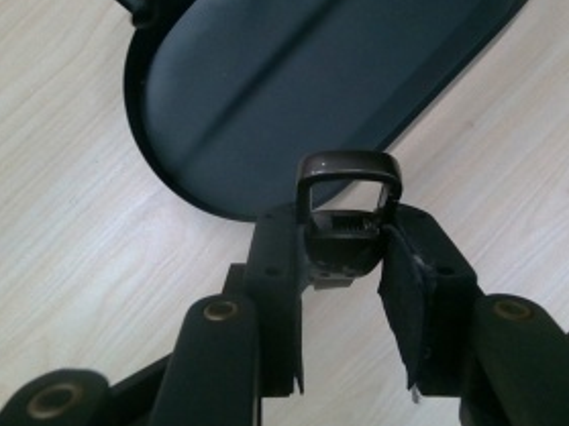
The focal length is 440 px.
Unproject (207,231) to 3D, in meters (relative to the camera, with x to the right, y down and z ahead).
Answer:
(-0.049, 0.012, 0.286)

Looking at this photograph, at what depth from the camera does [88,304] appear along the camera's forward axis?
0.288 m

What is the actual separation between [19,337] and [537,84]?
14.75 inches

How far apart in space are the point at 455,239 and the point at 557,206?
0.239 feet

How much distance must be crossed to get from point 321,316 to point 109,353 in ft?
0.459

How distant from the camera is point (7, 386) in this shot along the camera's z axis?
0.954 feet

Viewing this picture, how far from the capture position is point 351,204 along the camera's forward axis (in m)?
0.285

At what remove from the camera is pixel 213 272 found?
288 millimetres

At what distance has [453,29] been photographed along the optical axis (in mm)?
280

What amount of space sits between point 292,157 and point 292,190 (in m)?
0.021

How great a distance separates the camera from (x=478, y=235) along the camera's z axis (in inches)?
11.40

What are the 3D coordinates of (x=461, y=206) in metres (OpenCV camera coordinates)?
(0.117, -0.004, 0.288)

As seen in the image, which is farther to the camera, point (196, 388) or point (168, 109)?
point (168, 109)

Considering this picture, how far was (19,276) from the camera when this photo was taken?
28.6 cm

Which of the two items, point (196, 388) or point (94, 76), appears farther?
point (94, 76)

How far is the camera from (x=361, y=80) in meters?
0.281

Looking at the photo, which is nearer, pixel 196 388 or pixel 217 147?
pixel 196 388

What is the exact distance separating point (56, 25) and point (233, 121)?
4.86 inches

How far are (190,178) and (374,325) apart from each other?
0.504ft

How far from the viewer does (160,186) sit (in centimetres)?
28.4

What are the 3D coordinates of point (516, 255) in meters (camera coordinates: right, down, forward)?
(0.156, 0.029, 0.291)
